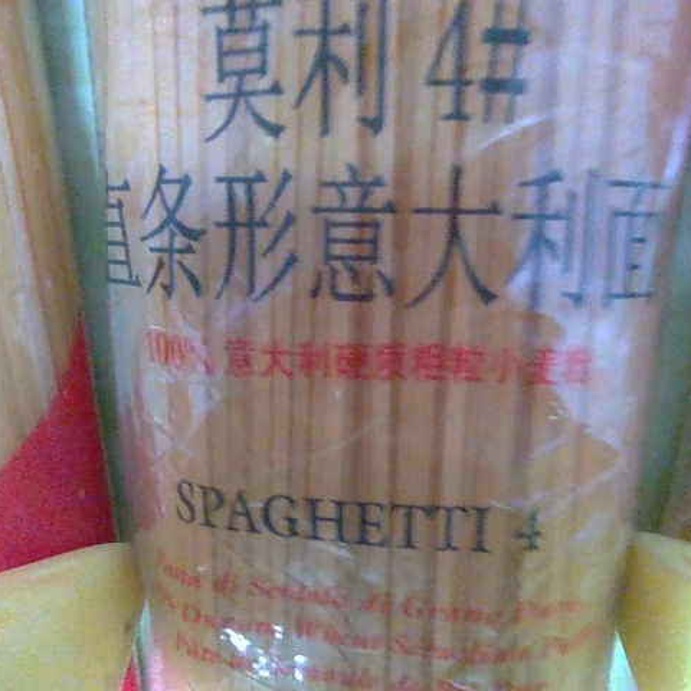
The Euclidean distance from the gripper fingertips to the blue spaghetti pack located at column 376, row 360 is 1.8 in.
